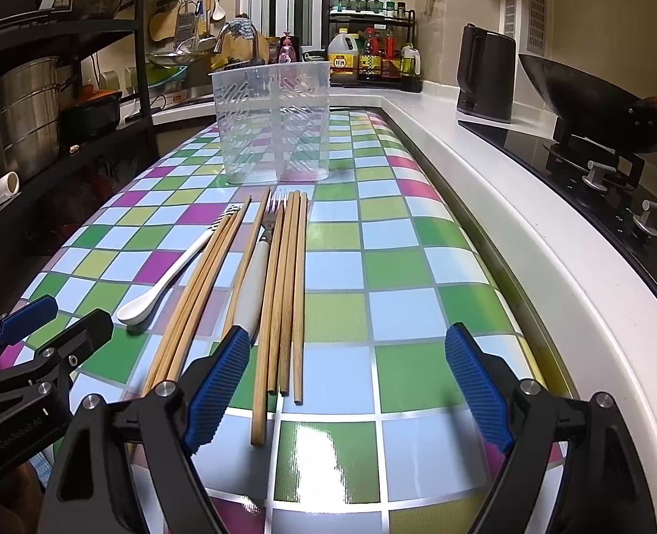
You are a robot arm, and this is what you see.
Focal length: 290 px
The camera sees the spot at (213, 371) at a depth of 85 mm.
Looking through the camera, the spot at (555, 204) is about 207 mm away.
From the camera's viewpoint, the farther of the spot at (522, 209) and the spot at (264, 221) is the spot at (264, 221).
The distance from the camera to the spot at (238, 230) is 276 mm.
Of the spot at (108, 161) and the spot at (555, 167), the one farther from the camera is the spot at (108, 161).
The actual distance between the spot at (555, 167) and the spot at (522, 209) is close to 198 mm.
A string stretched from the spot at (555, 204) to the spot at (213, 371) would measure 291 mm.
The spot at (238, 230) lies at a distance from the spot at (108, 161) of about 985 mm.
